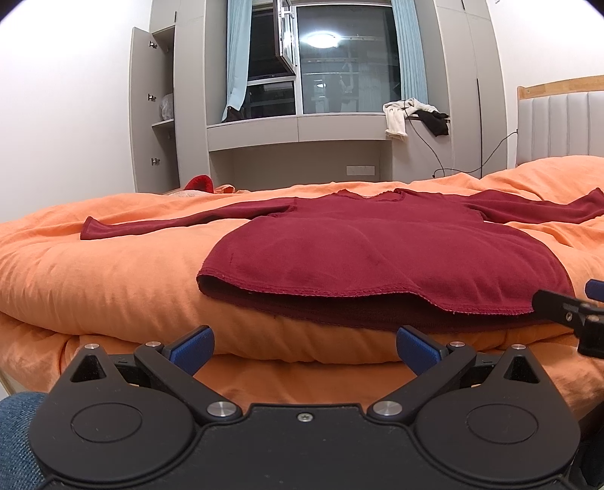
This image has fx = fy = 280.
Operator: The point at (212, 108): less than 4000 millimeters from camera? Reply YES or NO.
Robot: YES
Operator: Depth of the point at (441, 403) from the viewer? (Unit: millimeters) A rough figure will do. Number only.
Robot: 60
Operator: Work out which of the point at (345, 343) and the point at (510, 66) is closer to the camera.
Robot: point at (345, 343)
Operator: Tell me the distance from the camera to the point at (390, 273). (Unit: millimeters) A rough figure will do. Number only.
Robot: 209
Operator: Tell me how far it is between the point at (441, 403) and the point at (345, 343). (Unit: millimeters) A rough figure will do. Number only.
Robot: 153
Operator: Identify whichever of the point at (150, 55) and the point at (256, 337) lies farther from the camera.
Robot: point at (150, 55)
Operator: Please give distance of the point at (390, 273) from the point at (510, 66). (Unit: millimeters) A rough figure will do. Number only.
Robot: 2373
